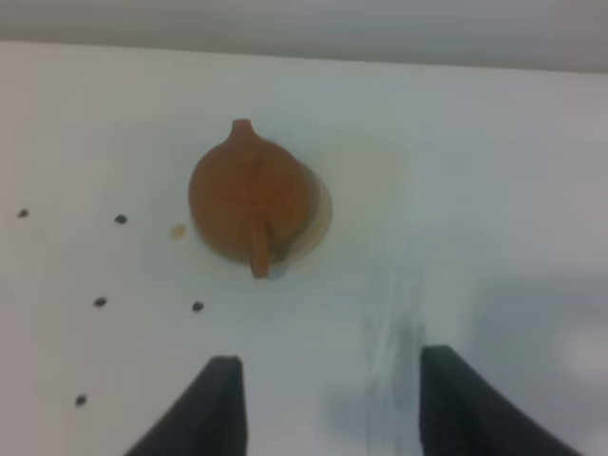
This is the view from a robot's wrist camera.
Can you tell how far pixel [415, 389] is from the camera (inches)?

Approx. 15.7 inches

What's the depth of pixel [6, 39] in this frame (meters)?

Approx. 0.627 meters

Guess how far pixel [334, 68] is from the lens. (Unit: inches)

Approx. 23.0 inches

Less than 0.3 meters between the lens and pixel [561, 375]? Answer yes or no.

No

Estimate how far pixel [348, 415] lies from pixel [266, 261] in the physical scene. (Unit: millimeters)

Approx. 122 millimeters

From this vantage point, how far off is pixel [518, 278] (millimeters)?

Approx. 446 millimeters

